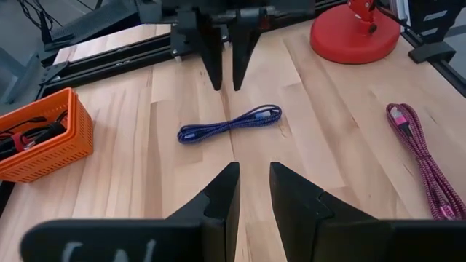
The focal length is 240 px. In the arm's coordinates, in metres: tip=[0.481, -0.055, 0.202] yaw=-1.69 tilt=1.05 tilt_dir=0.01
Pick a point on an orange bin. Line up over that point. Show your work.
Orange bin: pixel (49, 156)
Spot straight below the gripper: (283, 261)
Offset right in the image ≈ -0.341 m
Offset up in the image ≈ 0.149 m
Image right, in the arm's axes = (cos(yaw), sin(yaw)) = (cos(-1.69), sin(-1.69)) = (-0.119, -0.993)
Image up, in the arm's axes = (-sin(yaw), cos(yaw)) = (0.993, -0.119)
Move = offset right × image right + offset up × image up = -0.341 × (-0.119, -0.993) + 0.149 × (0.993, -0.119) = (0.189, 0.321) m
Target = tip + move = (0.481, -0.055) + (0.189, 0.321) = (0.670, 0.266) m
Distance to move = √(0.189² + 0.321²) = 0.373 m
Lined up to begin with (within 0.02 m)? 0.373 ≥ 0.02, so no
